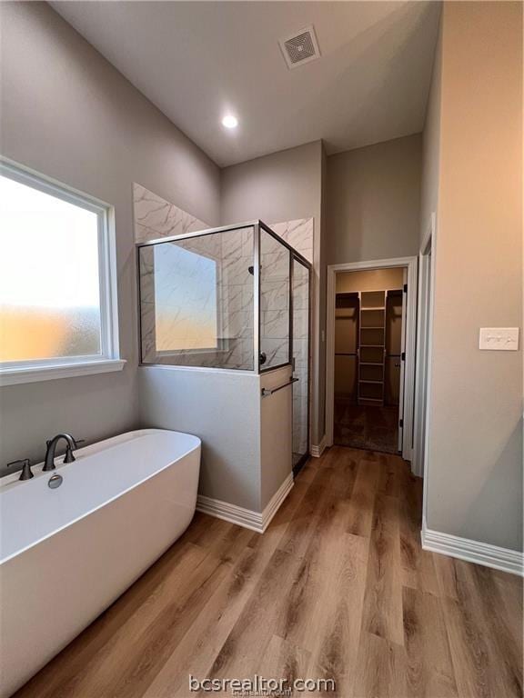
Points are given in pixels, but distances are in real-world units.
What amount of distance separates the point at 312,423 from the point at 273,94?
2.94 m

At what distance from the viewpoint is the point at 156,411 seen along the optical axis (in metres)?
2.21

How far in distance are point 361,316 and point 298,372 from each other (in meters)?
2.54

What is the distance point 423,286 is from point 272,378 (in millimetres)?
1596

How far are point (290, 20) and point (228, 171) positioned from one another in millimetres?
1644

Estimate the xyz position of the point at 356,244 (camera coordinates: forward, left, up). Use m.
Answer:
(3.01, -1.00, 1.11)

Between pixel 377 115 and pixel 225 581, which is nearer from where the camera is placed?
pixel 225 581

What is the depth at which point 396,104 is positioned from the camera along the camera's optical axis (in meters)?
2.36

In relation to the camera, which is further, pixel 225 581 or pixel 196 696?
pixel 225 581

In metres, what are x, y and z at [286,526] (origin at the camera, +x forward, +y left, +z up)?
(1.92, -0.16, -1.20)

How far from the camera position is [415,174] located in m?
2.73

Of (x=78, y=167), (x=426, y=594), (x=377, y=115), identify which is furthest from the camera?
(x=377, y=115)

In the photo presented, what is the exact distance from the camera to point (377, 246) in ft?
9.57

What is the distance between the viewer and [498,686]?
105cm

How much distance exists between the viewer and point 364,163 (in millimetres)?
2930

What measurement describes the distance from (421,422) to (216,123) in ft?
10.7

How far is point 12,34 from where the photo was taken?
58.8 inches

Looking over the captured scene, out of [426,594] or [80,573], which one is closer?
[80,573]

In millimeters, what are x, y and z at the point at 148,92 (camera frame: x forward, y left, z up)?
(2240, 892, 2025)

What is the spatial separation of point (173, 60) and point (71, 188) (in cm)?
117

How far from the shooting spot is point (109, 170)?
6.61 ft

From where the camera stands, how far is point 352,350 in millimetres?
5074

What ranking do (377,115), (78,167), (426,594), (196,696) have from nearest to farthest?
(196,696) < (426,594) < (78,167) < (377,115)
